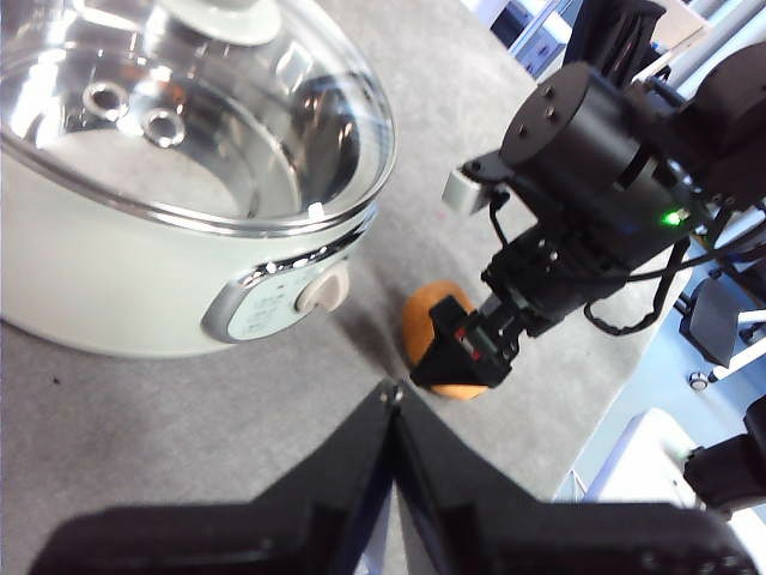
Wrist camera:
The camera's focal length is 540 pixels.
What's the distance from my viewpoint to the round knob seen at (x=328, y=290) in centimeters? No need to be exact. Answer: Approx. 31 cm.
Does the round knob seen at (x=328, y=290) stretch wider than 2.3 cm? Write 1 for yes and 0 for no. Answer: 1
